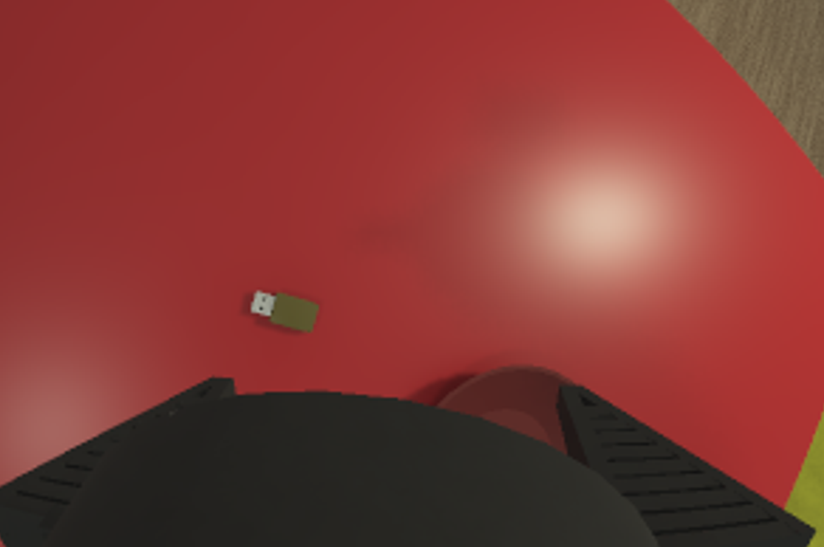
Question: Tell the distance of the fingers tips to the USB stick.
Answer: Something like 21.5 cm.

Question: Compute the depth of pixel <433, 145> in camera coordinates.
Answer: Maybe 34.9 cm.

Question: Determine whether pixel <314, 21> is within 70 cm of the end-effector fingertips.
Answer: Yes

